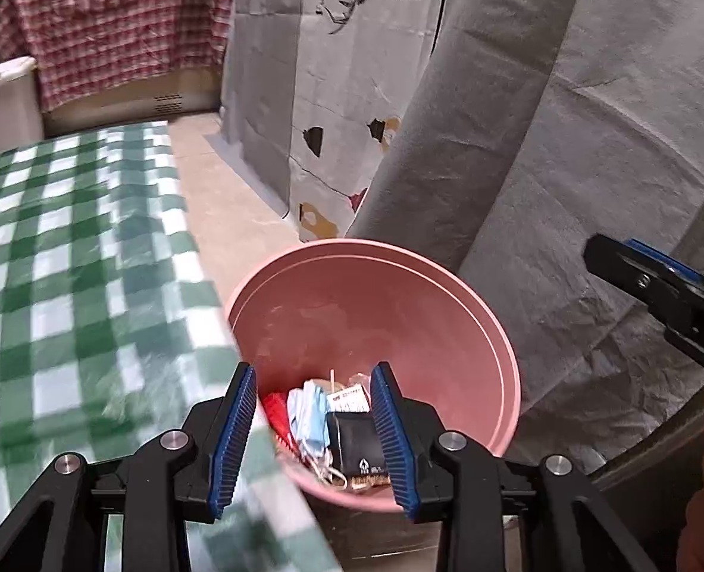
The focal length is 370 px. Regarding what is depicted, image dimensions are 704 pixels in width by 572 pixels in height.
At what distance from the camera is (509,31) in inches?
10.57

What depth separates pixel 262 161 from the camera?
2.806 feet

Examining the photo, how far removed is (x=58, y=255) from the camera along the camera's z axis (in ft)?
0.706

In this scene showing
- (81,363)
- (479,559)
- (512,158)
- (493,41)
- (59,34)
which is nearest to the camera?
(479,559)

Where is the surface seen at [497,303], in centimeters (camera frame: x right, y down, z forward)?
(16.6, 2.1, 39.6)

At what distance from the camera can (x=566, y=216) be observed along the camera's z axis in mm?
302

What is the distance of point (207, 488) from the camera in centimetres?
6.2

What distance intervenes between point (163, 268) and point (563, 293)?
34.9cm

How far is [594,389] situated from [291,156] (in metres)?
0.664

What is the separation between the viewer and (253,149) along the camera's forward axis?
2.888 feet

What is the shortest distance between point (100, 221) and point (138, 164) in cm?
10.3

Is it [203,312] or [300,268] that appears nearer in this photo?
[203,312]

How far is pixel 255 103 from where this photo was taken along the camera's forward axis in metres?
0.803

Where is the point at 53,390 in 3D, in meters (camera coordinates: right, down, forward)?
(-0.168, 0.061, 0.151)

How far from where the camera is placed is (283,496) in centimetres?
15.4

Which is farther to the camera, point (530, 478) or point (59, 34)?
point (59, 34)

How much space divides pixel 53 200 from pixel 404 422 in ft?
1.168

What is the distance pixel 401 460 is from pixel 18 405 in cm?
21.0

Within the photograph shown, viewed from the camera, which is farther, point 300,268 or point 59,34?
point 59,34

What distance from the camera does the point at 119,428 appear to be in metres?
0.153

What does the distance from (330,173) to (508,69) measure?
385 millimetres

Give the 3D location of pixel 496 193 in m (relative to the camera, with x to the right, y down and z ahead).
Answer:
(0.161, -0.100, 0.373)

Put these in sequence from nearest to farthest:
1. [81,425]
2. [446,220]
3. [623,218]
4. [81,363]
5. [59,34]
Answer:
[81,425]
[81,363]
[623,218]
[446,220]
[59,34]
